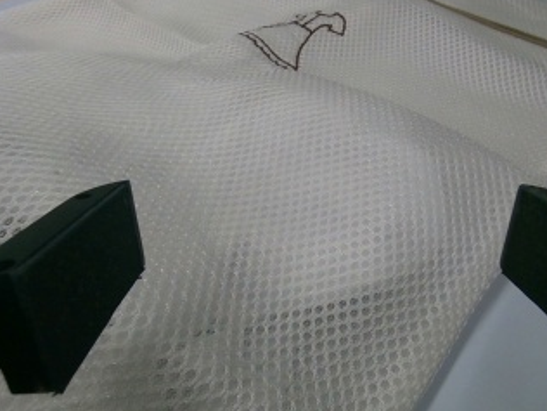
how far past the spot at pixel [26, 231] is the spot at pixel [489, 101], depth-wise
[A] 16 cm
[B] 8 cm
A
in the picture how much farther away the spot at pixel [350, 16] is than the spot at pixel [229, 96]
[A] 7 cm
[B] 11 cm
A
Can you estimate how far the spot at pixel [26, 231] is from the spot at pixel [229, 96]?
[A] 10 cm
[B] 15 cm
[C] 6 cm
B
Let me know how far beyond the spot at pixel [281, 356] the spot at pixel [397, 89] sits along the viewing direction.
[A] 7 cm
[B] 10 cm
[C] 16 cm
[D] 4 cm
B
